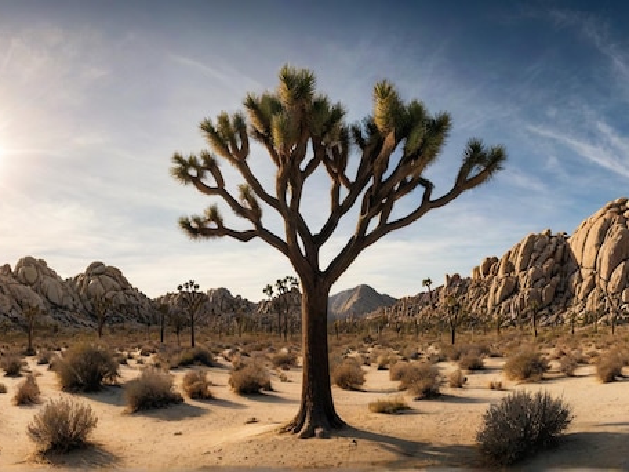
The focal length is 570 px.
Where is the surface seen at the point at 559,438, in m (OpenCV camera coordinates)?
(3.85, 3.18, 9.20)

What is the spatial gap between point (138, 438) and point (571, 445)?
27.7 feet

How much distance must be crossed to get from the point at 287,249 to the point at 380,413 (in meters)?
4.80

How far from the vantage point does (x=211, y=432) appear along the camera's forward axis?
1248 cm

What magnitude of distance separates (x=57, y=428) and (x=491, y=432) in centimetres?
757

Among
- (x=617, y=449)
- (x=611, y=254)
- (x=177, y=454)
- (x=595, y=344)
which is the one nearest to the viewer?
(x=617, y=449)

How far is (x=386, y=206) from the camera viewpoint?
11603 millimetres

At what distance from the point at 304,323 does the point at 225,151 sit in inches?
149

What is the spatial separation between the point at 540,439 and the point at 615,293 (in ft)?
254

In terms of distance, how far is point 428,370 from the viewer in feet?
54.8

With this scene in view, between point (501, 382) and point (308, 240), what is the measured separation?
32.0ft

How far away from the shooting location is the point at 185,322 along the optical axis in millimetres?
66623

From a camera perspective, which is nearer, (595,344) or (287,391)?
(287,391)

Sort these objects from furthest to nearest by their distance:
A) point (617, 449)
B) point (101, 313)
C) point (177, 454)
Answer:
point (101, 313), point (177, 454), point (617, 449)

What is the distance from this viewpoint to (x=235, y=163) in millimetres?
11515

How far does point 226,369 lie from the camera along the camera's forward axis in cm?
2484

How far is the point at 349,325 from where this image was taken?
254 feet

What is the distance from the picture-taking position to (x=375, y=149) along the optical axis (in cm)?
1172

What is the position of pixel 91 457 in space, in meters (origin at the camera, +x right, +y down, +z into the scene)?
(-4.08, 4.06, 10.18)

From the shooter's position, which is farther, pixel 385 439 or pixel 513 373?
pixel 513 373

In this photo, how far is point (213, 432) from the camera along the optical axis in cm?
1247

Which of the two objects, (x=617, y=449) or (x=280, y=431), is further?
(x=280, y=431)

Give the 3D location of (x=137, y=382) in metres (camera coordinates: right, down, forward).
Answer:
(-4.80, 3.98, 15.10)
